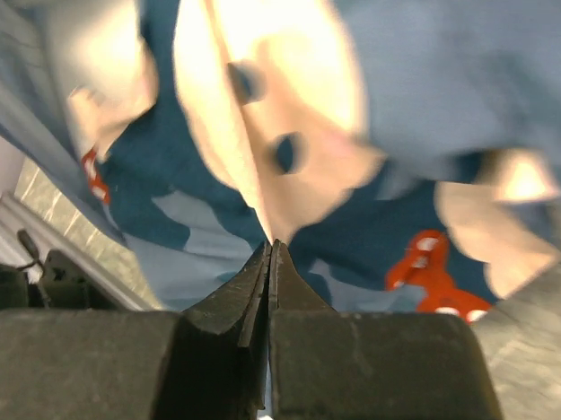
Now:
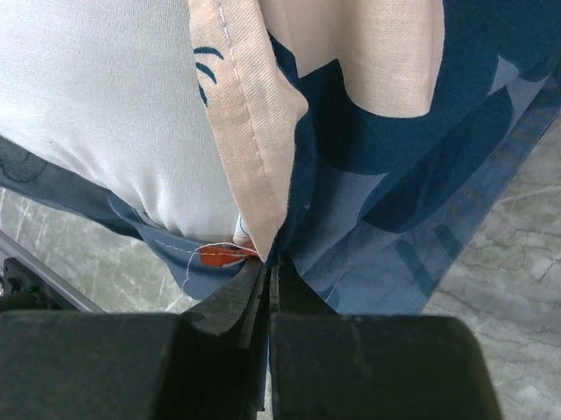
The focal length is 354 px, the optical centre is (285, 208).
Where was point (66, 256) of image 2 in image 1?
[122, 253]
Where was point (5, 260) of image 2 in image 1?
[50, 252]
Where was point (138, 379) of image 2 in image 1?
on the gripper
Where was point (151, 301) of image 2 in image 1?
hidden
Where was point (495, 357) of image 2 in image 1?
[530, 360]
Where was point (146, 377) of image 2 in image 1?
on the gripper
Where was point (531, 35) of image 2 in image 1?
out of view
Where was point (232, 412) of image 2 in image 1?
on the gripper
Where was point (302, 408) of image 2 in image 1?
on the gripper
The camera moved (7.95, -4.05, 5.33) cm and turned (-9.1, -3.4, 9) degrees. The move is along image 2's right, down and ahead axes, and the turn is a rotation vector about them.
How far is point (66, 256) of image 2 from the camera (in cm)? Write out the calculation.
Match in image 1: (122, 253)
Lens distortion: small
Without the rotation = (122, 253) rotated by (9.1, 3.4, -9) degrees = (153, 219)
Shift in x = 153 - 66 = 87 px
Pixels from centre = 153 - 285 = -132 px
Depth = (focal length × move right - pixels from centre × move ahead) / shift = (354 × 7.95 - (-132) × 5.33) / 87 = (2814.3 - (-703.56)) / 87 = 3517.86 / 87 = 40.4 cm
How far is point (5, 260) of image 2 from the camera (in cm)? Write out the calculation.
Match in image 1: (50, 252)
Lens distortion: small
Without the rotation = (50, 252) rotated by (9.1, 3.4, -9) degrees = (87, 228)
Shift in x = 87 - 5 = 82 px
Pixels from centre = 87 - 285 = -198 px
Depth = (focal length × move right - pixels from centre × move ahead) / shift = (354 × 7.95 - (-198) × 5.33) / 82 = (2814.3 - (-1055.34)) / 82 = 3869.64 / 82 = 47.2 cm
